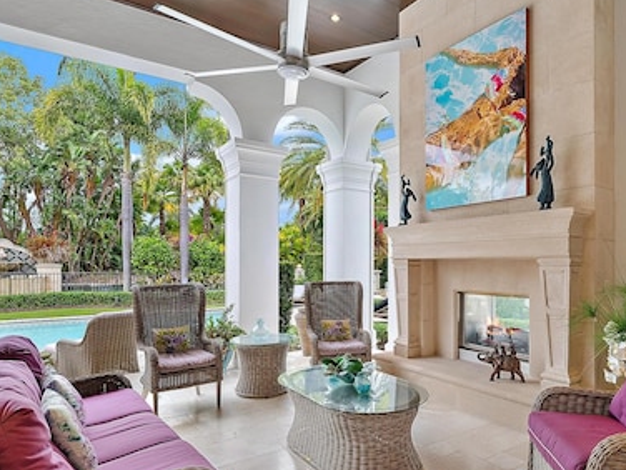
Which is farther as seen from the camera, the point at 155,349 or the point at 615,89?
the point at 155,349

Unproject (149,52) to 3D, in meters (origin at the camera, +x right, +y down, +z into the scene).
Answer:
(-1.69, -1.92, 5.17)

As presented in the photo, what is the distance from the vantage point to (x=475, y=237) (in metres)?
3.67

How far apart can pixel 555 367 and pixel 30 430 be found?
3.13 metres

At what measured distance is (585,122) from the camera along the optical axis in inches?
123

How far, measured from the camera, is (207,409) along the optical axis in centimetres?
393

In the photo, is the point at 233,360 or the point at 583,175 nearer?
the point at 583,175

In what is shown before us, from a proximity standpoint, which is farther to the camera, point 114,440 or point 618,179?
point 618,179

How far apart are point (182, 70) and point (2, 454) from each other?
451cm

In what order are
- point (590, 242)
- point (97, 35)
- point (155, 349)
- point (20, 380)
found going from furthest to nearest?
point (97, 35) → point (155, 349) → point (590, 242) → point (20, 380)

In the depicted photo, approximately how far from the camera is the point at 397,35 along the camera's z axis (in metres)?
5.24

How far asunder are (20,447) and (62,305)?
12443mm

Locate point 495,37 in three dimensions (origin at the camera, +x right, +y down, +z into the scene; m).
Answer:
(1.61, -1.71, 3.83)

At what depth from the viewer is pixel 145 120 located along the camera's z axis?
11.2 m

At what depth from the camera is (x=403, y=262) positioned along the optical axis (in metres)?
4.55

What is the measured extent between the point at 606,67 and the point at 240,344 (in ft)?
12.6

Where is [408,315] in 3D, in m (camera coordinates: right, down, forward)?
(1.01, 0.84, 4.46)

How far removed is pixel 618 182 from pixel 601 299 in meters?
0.89

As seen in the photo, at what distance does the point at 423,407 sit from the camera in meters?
3.74

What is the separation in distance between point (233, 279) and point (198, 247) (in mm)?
8328

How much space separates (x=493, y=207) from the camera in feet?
12.4

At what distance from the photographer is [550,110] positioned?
133 inches

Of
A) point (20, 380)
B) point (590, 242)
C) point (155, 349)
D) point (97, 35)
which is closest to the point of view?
point (20, 380)
